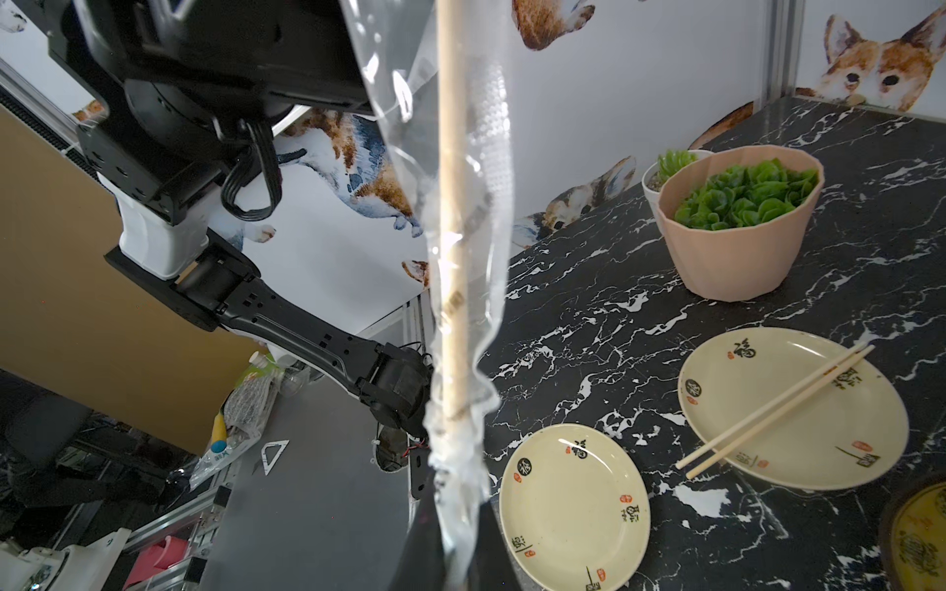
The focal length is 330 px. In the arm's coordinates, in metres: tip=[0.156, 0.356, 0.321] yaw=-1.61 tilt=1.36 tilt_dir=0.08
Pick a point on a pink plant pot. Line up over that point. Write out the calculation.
Pink plant pot: at (734, 263)
Going straight down, the gripper lands: below the picture
Offset right in the picture ≈ 0.203 m
Offset up in the picture ≈ 0.247 m
Picture right, in the arm's axes = (cos(yaw), sin(yaw)) = (cos(-1.61), sin(-1.61)) = (-0.039, -0.999)
Picture up, in the arm's axes = (-sin(yaw), cos(yaw)) = (0.999, -0.039)
Move = offset right × picture right + offset up × picture up = 0.203 × (-0.039, -0.999) + 0.247 × (0.999, -0.039) = (0.239, -0.212) m
Target = tip + move = (0.156, 0.356) + (0.239, -0.212) = (0.395, 0.144) m
Length of the move = √(0.239² + (-0.212)²) = 0.319 m
Already lined up (within 0.02 m)? 0.319 ≥ 0.02, so no
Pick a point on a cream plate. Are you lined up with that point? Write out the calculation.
Cream plate: at (573, 493)
Going straight down, the gripper lands: below the picture
Offset right in the picture ≈ -0.025 m
Offset up in the picture ≈ 0.104 m
Picture right, in the arm's axes = (cos(yaw), sin(yaw)) = (cos(-1.61), sin(-1.61)) = (-0.039, -0.999)
Picture up, in the arm's axes = (-sin(yaw), cos(yaw)) = (0.999, -0.039)
Move = offset right × picture right + offset up × picture up = -0.025 × (-0.039, -0.999) + 0.104 × (0.999, -0.039) = (0.105, 0.021) m
Target = tip + move = (0.156, 0.356) + (0.105, 0.021) = (0.261, 0.377) m
Length of the move = √(0.105² + 0.021²) = 0.107 m
Lined up (within 0.02 m)? 0.107 ≥ 0.02, so no
